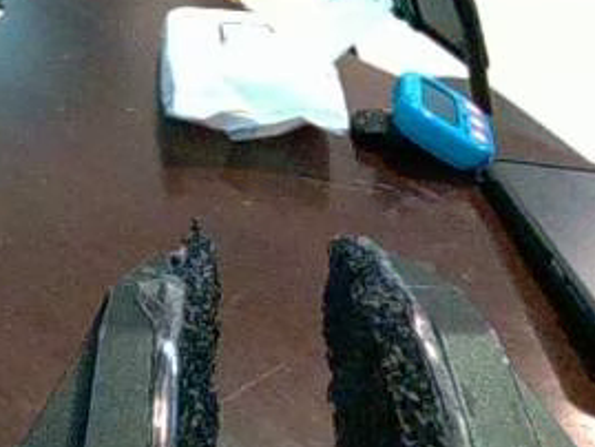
range to pixel (189, 34) (millimetres) = 501
pixel (5, 271) camera range (millimetres) = 341
pixel (82, 138) z distance from camera (millimetres) = 442
pixel (100, 202) camera distance (millimetres) = 396
real distance pixel (374, 160) to pixel (189, 34) (millimetres) = 127
camera depth of pixel (341, 372) (millimetres) = 101
